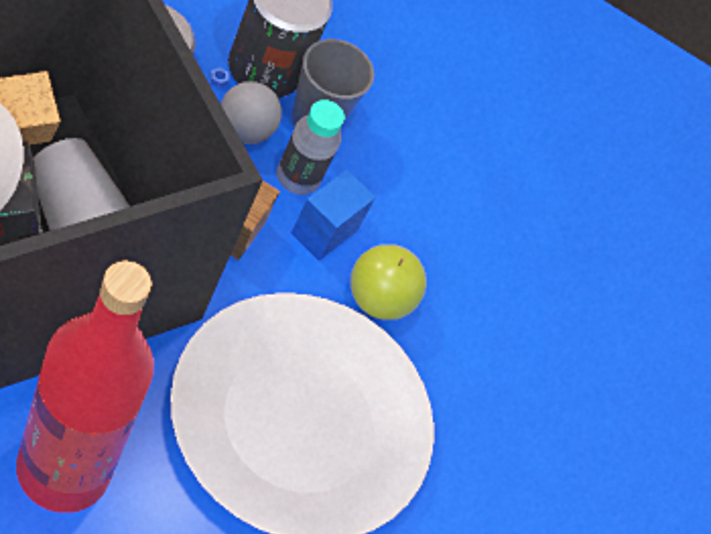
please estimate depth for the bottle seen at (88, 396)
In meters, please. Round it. 1.1 m
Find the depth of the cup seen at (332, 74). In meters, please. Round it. 1.5 m
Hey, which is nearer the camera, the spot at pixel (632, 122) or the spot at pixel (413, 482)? The spot at pixel (413, 482)
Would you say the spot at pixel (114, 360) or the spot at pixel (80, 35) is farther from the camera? The spot at pixel (80, 35)
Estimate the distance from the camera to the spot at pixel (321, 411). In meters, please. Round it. 1.4 m
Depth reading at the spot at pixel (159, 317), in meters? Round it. 1.3 m
